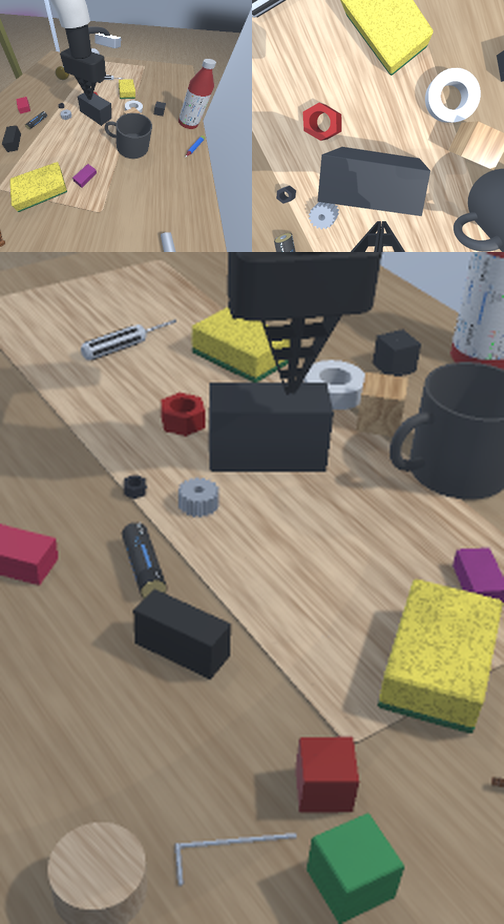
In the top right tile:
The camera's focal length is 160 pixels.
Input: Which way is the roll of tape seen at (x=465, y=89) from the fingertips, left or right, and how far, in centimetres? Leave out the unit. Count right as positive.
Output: 9.6
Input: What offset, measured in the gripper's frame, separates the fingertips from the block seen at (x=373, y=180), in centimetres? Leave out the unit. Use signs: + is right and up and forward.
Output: -0.9, 3.1, 2.2
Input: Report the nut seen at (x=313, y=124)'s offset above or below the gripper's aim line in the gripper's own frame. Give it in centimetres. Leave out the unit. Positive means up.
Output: 8.3
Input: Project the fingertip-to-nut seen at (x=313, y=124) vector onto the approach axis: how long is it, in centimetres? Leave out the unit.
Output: 7.6
